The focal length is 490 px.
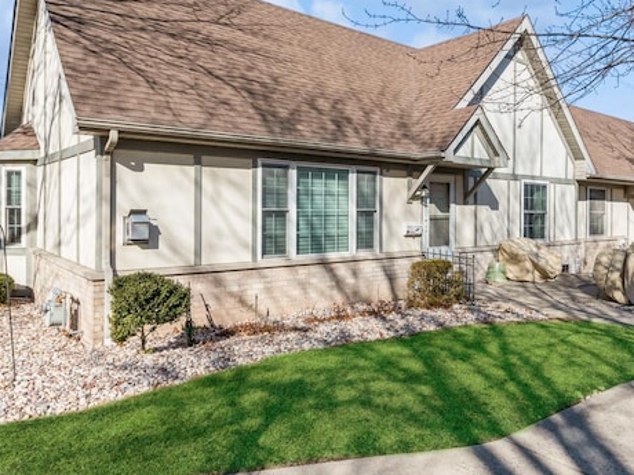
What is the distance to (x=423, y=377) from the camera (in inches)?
247

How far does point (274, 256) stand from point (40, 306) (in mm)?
5714

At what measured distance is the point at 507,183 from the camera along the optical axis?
14301 millimetres

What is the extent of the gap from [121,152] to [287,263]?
3579 millimetres

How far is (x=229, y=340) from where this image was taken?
830cm

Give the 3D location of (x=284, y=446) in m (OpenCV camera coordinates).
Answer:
(-0.28, 1.88, 4.57)

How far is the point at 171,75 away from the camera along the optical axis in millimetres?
9282

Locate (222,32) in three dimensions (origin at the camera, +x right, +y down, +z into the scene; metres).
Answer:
(-2.18, -4.80, 11.57)

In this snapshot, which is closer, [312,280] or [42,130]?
[312,280]

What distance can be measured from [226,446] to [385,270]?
7220mm

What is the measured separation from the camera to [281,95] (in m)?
10.6

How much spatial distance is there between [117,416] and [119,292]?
2.40 m

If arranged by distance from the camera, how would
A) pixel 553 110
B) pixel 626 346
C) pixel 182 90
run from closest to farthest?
pixel 626 346, pixel 182 90, pixel 553 110

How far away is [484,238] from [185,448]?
1103cm

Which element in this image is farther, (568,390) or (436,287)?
(436,287)

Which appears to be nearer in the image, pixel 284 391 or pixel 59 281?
pixel 284 391

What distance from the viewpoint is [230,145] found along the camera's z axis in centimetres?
882

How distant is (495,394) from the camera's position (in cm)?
567

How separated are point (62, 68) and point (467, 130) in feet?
26.7

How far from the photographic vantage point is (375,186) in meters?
11.1

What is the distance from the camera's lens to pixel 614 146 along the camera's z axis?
19.8 metres

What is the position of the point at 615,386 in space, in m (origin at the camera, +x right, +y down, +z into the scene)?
(3.69, 1.84, 5.89)

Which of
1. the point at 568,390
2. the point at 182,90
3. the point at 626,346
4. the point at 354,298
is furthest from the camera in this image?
the point at 354,298
